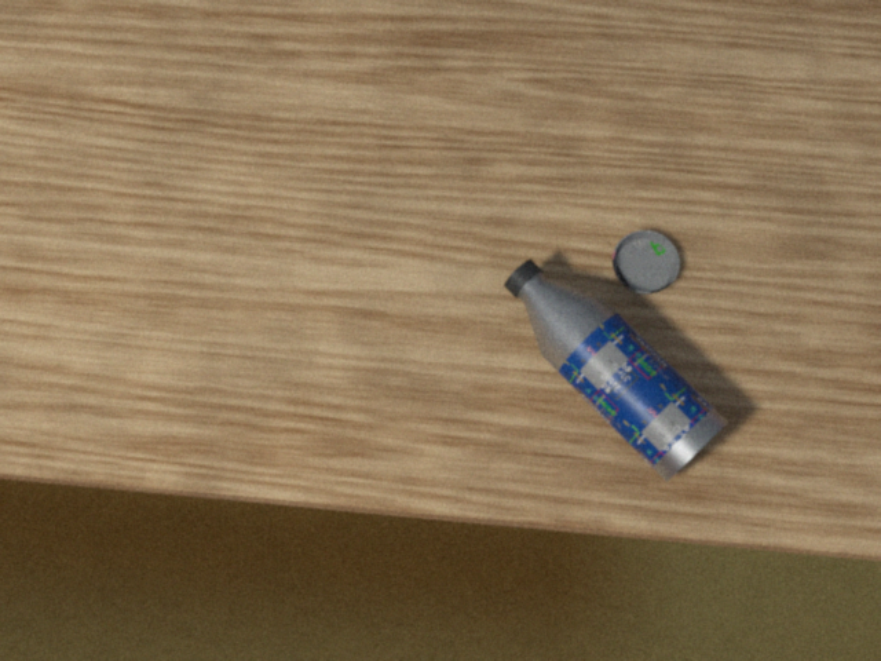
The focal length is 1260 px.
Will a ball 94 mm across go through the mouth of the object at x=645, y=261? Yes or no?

no

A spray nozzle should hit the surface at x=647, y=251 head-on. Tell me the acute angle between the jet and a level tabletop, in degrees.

90°

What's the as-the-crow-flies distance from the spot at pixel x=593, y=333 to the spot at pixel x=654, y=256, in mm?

120 mm

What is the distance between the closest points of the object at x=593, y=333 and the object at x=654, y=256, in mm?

33 mm

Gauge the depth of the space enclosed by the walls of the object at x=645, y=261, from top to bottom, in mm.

8 mm

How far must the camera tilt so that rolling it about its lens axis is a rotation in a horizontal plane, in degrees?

17°

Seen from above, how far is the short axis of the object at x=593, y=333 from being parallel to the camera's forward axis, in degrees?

47°

